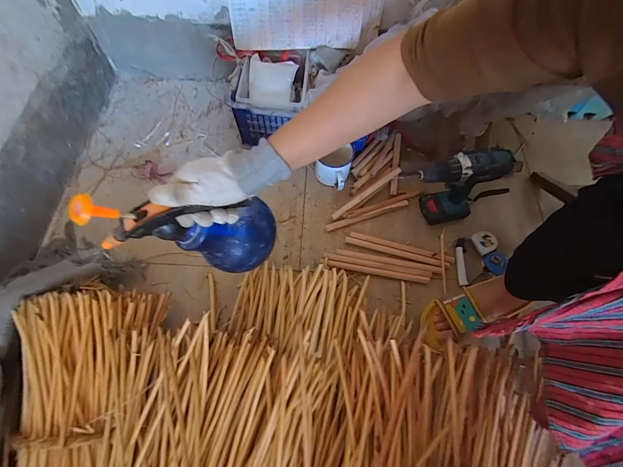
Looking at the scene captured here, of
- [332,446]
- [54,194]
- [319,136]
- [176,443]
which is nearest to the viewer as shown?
[319,136]

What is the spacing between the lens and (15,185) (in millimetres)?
632

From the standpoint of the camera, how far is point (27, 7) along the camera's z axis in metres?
0.629

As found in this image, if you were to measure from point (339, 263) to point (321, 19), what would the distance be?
57.7 cm

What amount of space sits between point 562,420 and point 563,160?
0.809m

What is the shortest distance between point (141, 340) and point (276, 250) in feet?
1.040

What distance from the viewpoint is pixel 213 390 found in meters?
0.491

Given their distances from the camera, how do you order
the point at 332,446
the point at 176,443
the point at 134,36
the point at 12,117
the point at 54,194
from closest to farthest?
the point at 176,443, the point at 332,446, the point at 12,117, the point at 54,194, the point at 134,36

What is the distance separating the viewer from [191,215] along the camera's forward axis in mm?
388

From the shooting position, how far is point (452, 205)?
71.2 cm

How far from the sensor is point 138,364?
494 mm

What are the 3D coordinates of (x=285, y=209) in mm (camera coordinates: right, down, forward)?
(-66, -60, 760)

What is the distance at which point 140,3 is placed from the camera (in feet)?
2.416

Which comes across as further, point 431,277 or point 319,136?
point 431,277

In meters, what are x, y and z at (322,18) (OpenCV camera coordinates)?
(0.026, -0.507, 0.712)

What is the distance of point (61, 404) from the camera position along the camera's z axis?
0.461 metres

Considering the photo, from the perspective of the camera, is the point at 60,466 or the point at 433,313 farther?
the point at 433,313

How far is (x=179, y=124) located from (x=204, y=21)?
0.875ft

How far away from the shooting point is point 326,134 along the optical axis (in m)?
0.367

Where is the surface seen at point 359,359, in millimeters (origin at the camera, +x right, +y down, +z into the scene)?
(83, 218, 522)

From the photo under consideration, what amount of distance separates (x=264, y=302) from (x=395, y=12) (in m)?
0.743

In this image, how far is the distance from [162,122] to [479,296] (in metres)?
0.911

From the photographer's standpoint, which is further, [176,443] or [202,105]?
[202,105]
